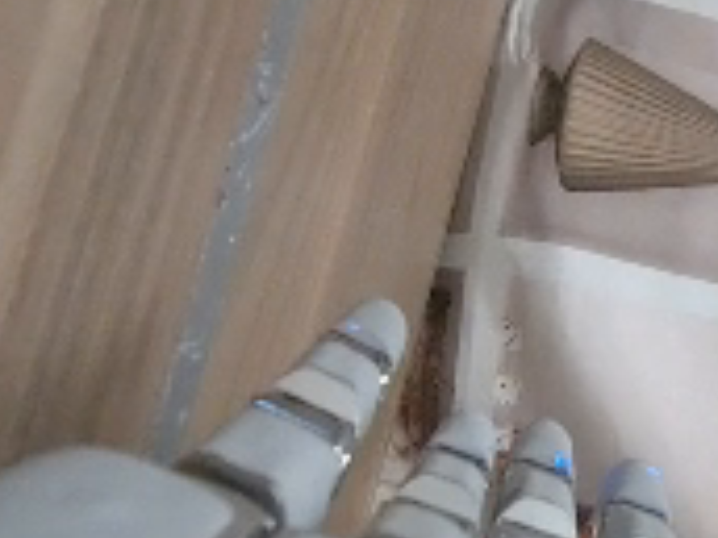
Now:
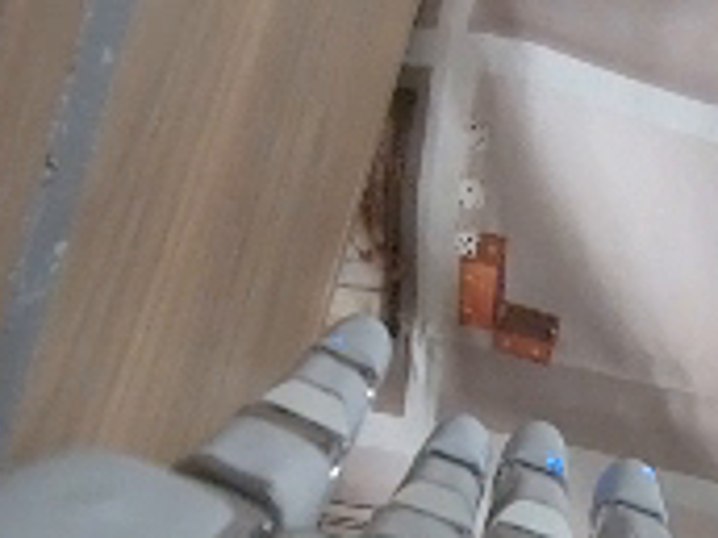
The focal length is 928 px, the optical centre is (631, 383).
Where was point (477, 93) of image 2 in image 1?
[510, 295]
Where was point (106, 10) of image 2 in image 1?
[182, 376]
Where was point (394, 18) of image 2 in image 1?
[432, 224]
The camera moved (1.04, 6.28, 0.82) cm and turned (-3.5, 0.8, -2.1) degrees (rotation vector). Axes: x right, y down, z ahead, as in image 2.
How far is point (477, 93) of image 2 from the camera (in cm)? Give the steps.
In image 1: (510, 295)
Lens distortion: small, but non-square pixels can throw off triangulation
Estimated depth ≈ 48.2 cm
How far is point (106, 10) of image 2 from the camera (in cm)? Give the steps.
In image 1: (182, 376)
Lens distortion: small, but non-square pixels can throw off triangulation
Estimated depth ≈ 22.3 cm
